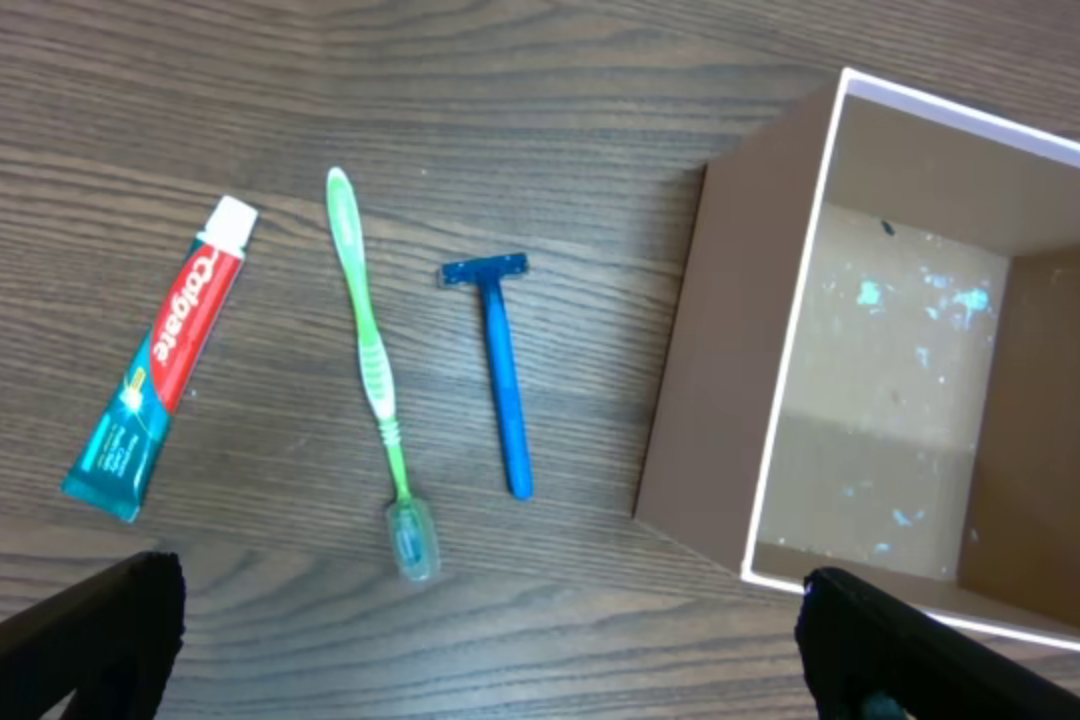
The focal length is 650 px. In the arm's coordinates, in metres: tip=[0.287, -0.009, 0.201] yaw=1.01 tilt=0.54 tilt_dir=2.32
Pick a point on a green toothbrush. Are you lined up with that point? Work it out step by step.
Green toothbrush: pixel (413, 533)
Going straight down, the gripper lands at: (414, 460)
Error right in the image ≈ -0.002 m
Error up in the image ≈ -0.029 m
Image right, in the arm's axes = (cos(yaw), sin(yaw)) = (cos(1.01), sin(1.01)) = (0.532, 0.847)
Image up, in the arm's axes = (-sin(yaw), cos(yaw)) = (-0.847, 0.532)
Move = error right × image right + error up × image up = -0.002 × (0.532, 0.847) + (-0.029) × (-0.847, 0.532) = (0.023, -0.017) m
Goal = tip + move = (0.287, -0.009) + (0.023, -0.017) = (0.310, -0.026) m
Length of the move = √(0.023² + (-0.017)²) = 0.029 m
Lined up (within 0.02 m)? 0.029 ≥ 0.02, so no
